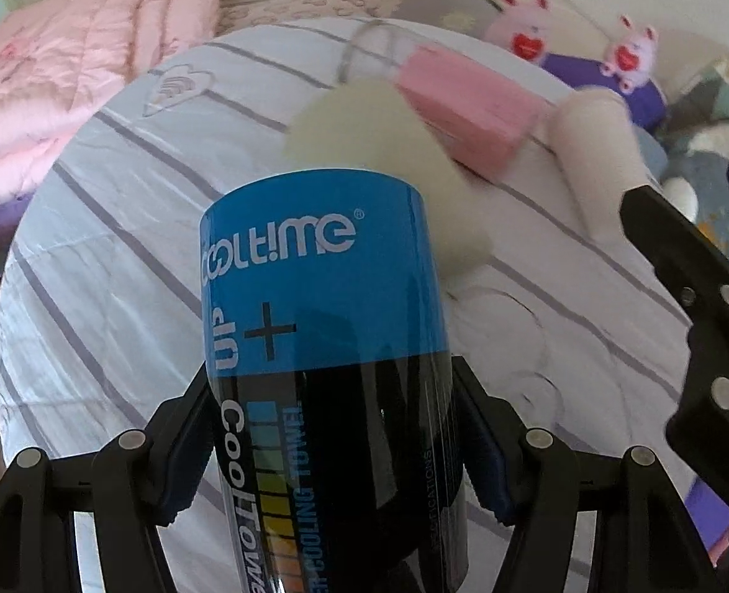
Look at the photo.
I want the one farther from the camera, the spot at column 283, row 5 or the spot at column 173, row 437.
spot at column 283, row 5
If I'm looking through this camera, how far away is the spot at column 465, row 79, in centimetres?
19.6
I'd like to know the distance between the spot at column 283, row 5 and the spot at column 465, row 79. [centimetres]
129.0
